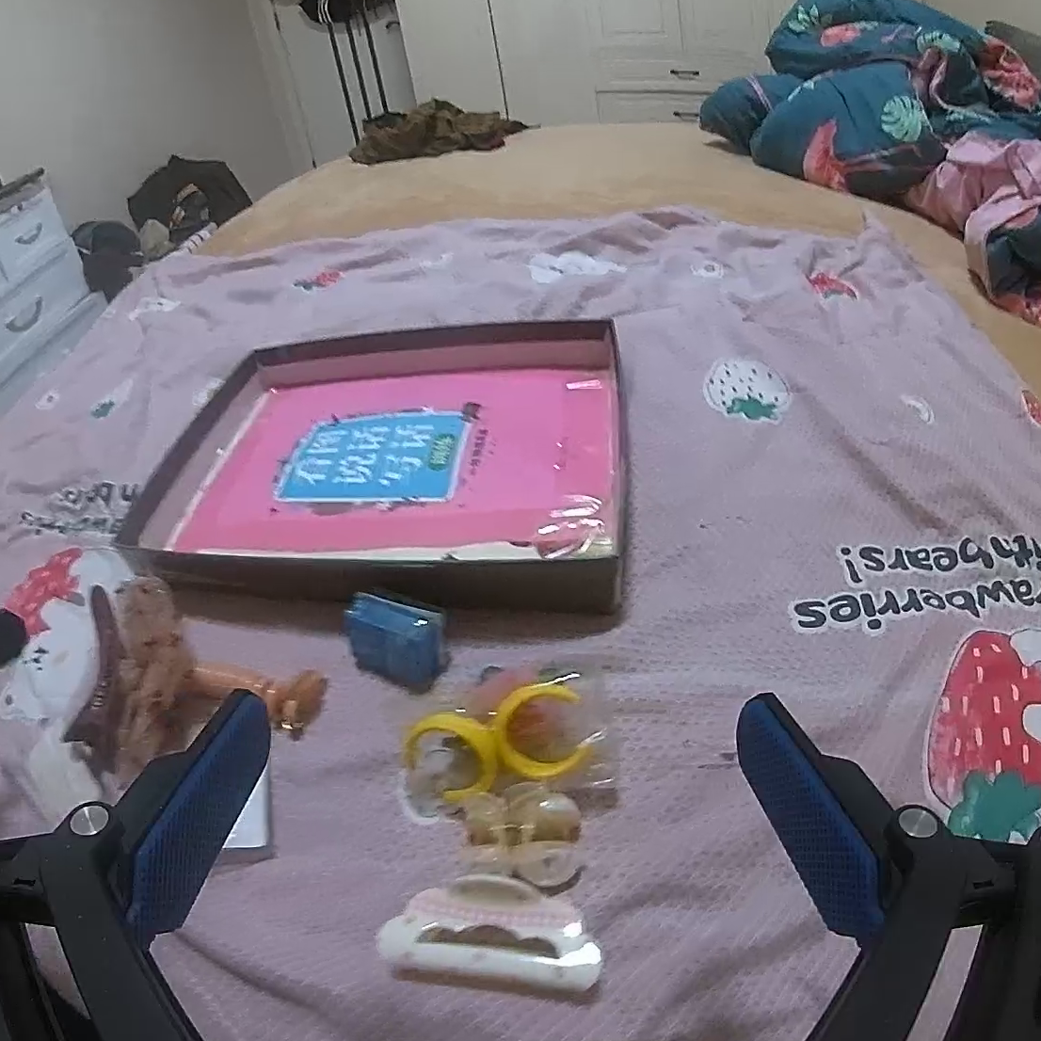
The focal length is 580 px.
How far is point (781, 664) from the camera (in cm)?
23.3
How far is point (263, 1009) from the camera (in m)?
0.157
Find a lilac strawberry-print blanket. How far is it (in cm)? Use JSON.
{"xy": [872, 534], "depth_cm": 27.2}
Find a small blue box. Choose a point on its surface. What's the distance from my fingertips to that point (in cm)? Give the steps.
Where the fingertips would meet: pixel (508, 697), depth ≈ 12.9 cm
Small blue box: pixel (395, 640), depth ≈ 25.2 cm
Forward = object depth - fingertip depth = 25.2 - 12.9 = 12.3 cm
Right of the fingertips ≈ -4.9 cm
Down from the fingertips ≈ 0.9 cm
Total distance = sqrt(forward^2 + right^2 + down^2) = sqrt(12.3^2 + (-4.9)^2 + 0.9^2) = 13.3 cm
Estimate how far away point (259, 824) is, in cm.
21.0
